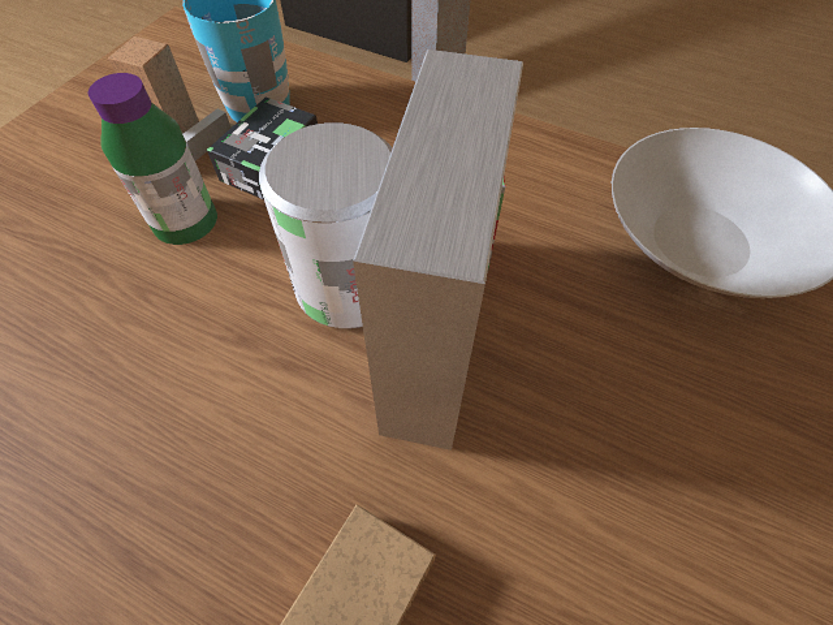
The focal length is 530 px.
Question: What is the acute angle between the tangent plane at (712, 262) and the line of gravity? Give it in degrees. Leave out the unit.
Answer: 90

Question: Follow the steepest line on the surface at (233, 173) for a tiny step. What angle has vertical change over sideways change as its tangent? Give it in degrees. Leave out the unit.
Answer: 90

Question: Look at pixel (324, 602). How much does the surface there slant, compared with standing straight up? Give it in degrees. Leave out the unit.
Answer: 90

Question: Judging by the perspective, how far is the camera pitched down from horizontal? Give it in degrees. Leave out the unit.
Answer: 57

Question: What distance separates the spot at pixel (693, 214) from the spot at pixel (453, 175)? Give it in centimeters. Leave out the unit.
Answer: 29

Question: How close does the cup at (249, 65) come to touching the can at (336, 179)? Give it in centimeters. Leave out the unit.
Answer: 15

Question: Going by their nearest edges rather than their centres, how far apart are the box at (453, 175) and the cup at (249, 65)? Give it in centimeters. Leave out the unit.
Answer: 20

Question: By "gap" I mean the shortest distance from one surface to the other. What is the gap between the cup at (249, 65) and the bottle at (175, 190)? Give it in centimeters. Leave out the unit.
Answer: 8

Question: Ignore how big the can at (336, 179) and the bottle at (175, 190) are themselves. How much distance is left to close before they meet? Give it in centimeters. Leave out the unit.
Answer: 8

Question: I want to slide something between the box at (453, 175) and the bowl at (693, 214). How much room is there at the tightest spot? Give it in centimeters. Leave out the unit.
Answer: 9

